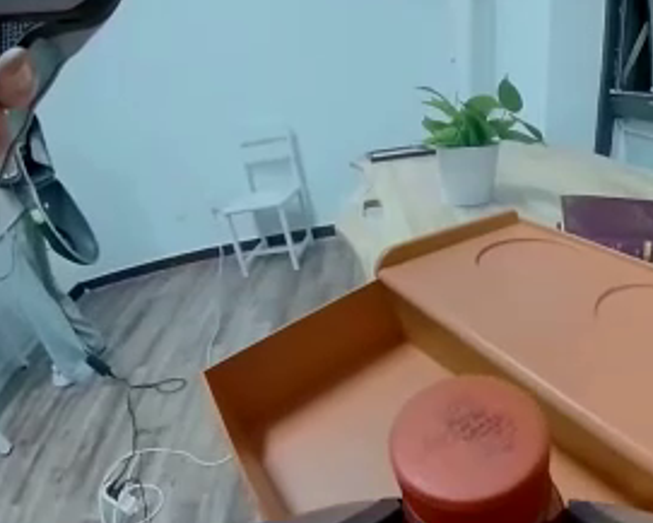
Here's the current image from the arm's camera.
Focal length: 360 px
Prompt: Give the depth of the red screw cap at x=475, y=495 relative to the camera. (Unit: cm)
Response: 6.1 cm

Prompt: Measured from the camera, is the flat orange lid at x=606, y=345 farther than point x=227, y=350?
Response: no

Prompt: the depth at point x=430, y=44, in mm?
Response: 2159 mm

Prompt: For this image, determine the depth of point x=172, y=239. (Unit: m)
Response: 2.899 m

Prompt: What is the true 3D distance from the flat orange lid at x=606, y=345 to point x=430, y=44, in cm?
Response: 251.4 cm

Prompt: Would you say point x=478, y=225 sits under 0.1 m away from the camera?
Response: no

